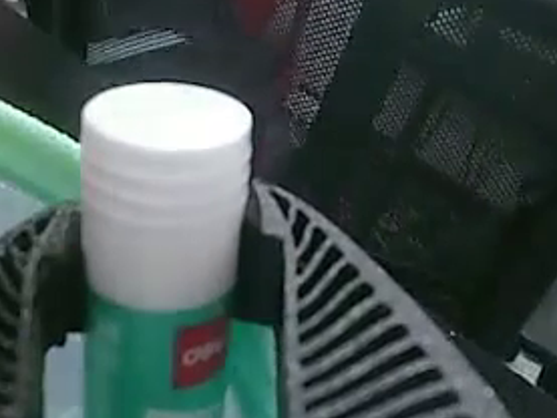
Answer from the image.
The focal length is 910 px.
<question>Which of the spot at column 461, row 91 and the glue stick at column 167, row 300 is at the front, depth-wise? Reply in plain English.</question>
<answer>Between the spot at column 461, row 91 and the glue stick at column 167, row 300, the one closer to the camera is the glue stick at column 167, row 300.</answer>
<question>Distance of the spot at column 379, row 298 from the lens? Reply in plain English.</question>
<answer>The spot at column 379, row 298 has a depth from the camera of 11.0 cm.</answer>
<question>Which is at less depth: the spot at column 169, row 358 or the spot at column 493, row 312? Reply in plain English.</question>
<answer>Of the spot at column 169, row 358 and the spot at column 493, row 312, nearest the camera position is the spot at column 169, row 358.</answer>
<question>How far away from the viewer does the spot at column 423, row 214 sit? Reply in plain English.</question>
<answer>From the viewpoint of this photo, the spot at column 423, row 214 is 68.2 cm away.</answer>
